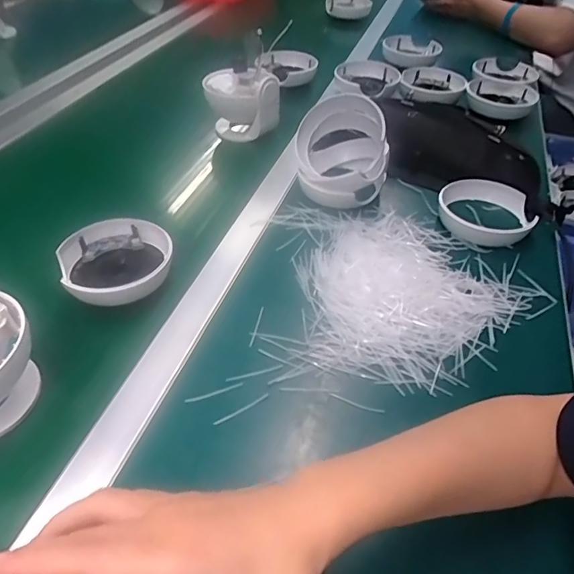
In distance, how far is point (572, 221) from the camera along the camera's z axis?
908 mm

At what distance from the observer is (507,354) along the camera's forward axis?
1.524 ft

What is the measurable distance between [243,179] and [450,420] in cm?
57.8

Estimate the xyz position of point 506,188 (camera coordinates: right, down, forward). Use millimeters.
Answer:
(291, -130, 630)

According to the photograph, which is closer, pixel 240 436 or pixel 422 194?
pixel 240 436

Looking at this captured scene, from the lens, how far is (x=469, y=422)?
30.8 centimetres

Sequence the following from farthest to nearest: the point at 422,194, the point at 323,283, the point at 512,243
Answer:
1. the point at 422,194
2. the point at 512,243
3. the point at 323,283

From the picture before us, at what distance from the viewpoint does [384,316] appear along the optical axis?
482 millimetres

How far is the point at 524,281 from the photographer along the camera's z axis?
53.5cm

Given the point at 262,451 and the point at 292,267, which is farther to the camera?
the point at 292,267

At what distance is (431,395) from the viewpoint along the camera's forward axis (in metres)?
0.430

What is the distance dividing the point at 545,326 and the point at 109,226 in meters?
0.482

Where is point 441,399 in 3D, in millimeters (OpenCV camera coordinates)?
(139, 101, 428)

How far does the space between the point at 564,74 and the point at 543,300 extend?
0.938 meters

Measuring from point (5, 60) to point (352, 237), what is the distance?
3.279 ft

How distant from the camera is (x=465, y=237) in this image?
1.915 feet

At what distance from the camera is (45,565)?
0.622 ft

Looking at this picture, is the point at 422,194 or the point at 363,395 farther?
the point at 422,194

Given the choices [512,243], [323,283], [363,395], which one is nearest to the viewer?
[363,395]

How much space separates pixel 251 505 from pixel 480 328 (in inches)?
13.28

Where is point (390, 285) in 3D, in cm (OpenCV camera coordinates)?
(10.9, -0.2, 50.3)

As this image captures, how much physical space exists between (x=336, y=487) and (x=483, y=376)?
26.2cm

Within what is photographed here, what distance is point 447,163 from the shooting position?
680 mm
